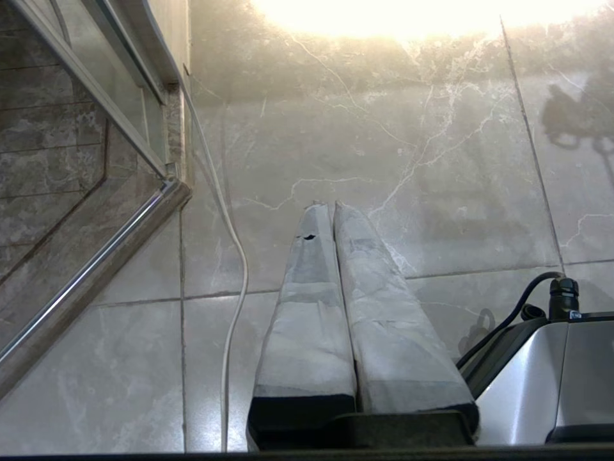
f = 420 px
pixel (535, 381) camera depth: 0.370 metres.
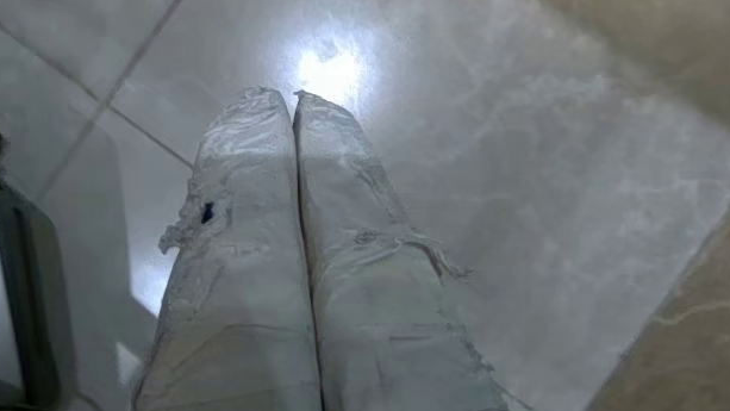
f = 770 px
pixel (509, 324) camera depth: 0.802 metres.
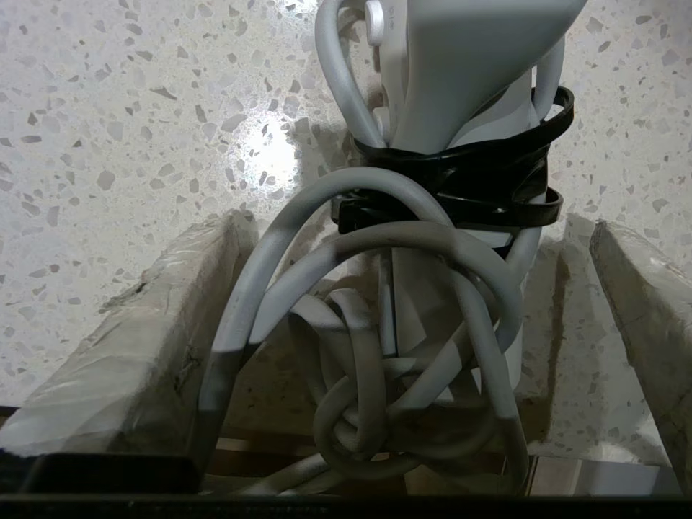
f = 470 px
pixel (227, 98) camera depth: 0.142 metres.
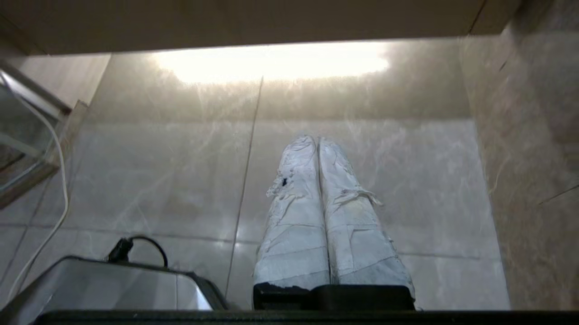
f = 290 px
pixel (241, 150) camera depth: 0.782 metres.
